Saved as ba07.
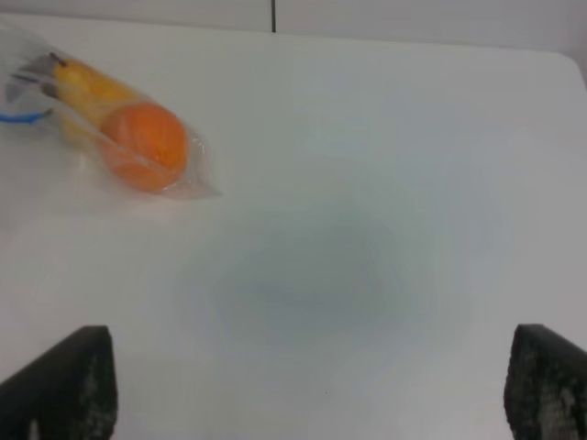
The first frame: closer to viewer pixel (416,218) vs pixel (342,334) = pixel (342,334)
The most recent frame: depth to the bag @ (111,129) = 19.0 inches
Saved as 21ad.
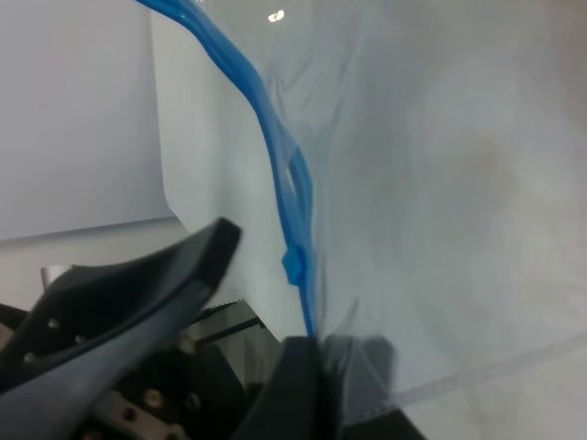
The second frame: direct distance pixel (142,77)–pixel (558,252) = 28.7 inches
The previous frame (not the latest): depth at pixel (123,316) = 16.9 inches
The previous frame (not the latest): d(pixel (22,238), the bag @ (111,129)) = 4.7 inches
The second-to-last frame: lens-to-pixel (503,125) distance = 22.7 inches
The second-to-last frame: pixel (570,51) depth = 26.2 inches
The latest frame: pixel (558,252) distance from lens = 10.0 inches
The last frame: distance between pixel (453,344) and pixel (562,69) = 6.0 inches
